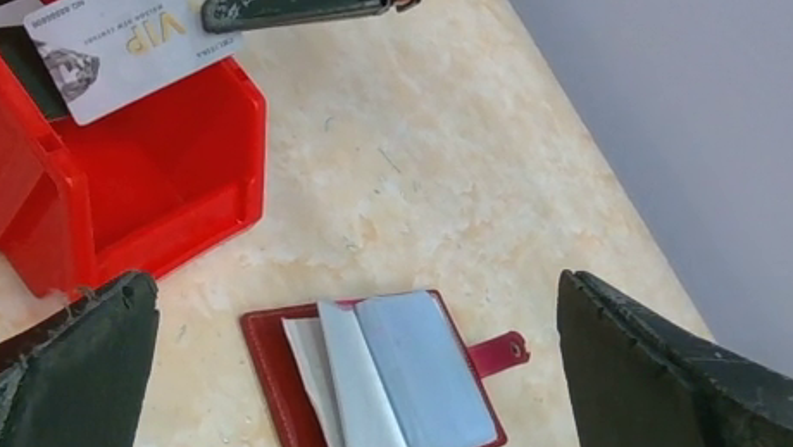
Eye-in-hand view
<question>How far do the arm's fingertips sit from the red card holder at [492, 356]? Reply in plain English.</question>
<answer>Estimated at 33.8 cm.</answer>
